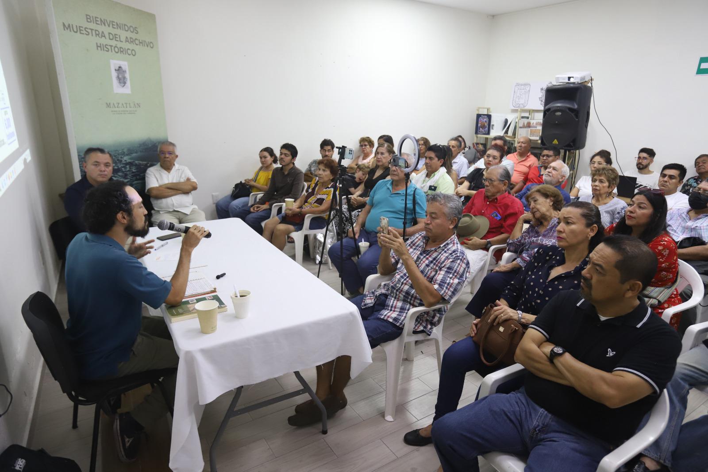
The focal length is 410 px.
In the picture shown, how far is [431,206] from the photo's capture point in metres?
2.17

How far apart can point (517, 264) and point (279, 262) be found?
1435 mm

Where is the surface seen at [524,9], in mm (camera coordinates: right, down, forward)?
(2634, -3498, 6410)

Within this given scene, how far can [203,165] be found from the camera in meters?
5.01

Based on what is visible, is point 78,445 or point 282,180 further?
point 282,180

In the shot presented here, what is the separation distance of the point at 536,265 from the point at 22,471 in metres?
2.19

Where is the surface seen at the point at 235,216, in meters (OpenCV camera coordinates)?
(-1.35, -0.22, 4.72)

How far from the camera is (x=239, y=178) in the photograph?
208 inches

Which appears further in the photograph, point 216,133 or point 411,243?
point 216,133

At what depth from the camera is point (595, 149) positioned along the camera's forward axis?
5754 millimetres

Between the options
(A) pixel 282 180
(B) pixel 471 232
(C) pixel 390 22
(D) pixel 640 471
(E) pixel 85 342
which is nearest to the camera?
(D) pixel 640 471

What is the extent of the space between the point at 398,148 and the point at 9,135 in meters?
2.18

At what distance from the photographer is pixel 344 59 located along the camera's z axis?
5.66 metres

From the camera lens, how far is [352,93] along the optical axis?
230 inches

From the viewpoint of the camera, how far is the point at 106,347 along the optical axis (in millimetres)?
1611

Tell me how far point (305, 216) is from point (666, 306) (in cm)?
281

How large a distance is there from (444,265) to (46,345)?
165cm

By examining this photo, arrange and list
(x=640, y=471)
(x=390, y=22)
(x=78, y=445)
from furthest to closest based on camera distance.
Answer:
(x=390, y=22)
(x=78, y=445)
(x=640, y=471)

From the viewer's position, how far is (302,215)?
13.2 ft

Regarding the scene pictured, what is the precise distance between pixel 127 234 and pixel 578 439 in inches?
71.6

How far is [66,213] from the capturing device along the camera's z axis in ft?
13.6

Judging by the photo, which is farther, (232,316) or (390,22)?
(390,22)

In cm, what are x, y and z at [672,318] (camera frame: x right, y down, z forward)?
(160, 41, 208)
